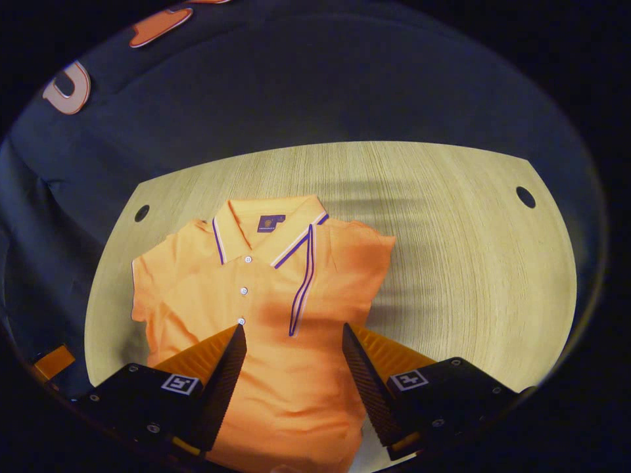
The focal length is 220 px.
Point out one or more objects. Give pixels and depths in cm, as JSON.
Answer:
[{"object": "orange collared shirt", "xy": [259, 309], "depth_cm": 22.5}, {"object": "folded sleeve", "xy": [348, 266], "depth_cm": 22.7}]

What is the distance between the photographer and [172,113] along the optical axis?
0.258 metres

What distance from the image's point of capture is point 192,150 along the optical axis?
376mm

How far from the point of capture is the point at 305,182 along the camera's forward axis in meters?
0.330

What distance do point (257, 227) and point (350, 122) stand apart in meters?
0.260

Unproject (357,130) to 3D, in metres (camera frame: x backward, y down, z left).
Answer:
(-0.336, -0.219, -0.084)

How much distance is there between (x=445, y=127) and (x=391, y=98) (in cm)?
12.8

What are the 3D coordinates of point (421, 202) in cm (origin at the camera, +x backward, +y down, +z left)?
(-27.6, -5.7, -15.6)

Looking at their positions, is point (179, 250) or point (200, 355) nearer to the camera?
point (200, 355)

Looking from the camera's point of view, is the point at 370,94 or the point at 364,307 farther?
the point at 370,94

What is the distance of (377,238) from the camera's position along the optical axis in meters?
0.235

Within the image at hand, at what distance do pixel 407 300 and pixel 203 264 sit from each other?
0.276 m

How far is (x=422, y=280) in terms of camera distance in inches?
8.69

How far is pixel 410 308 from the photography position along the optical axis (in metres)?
0.207

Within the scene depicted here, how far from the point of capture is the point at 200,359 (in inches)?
3.33

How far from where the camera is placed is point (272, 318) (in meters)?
0.218

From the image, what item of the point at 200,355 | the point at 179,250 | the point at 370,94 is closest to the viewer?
the point at 200,355

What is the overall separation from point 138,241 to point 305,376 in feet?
1.416
